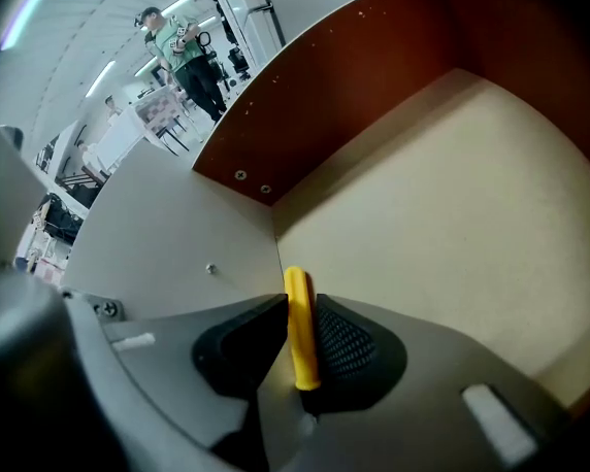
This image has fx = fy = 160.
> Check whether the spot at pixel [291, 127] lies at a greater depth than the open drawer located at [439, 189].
Yep
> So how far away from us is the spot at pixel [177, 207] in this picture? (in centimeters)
10.0 centimeters
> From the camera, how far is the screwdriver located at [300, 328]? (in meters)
0.107 meters
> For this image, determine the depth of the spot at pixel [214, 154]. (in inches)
4.7 inches
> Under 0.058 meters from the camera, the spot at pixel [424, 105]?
Nope
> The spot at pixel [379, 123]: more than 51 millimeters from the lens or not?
Yep
